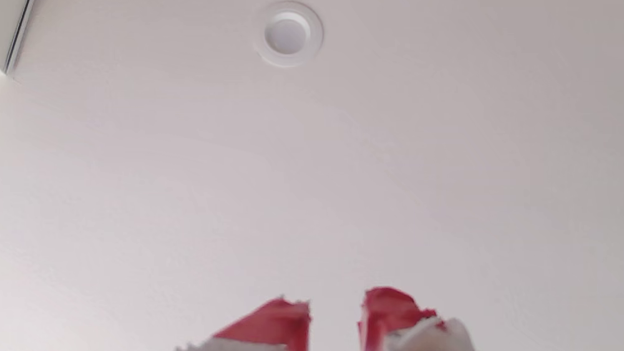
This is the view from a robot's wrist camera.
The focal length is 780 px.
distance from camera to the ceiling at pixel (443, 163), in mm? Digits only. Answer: 588
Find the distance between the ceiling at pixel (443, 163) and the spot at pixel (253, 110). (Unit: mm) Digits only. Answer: 153
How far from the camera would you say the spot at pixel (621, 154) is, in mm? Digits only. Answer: 587
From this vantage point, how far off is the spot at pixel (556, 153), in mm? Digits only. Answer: 588
